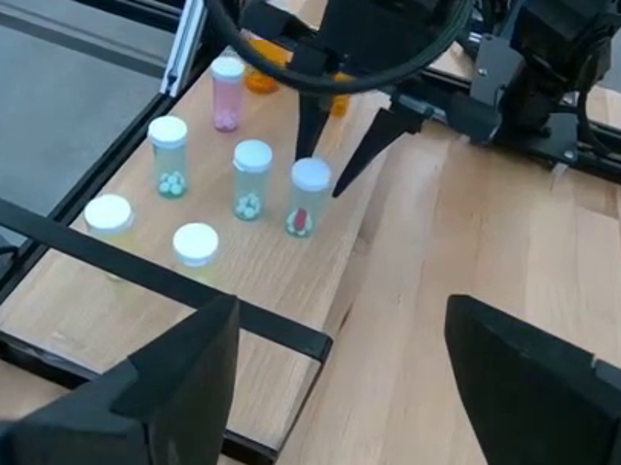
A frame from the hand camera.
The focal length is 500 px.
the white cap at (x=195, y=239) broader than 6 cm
No.

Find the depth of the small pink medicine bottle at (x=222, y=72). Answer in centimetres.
39.4 cm.

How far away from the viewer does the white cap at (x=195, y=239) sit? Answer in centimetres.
29.2 cm.

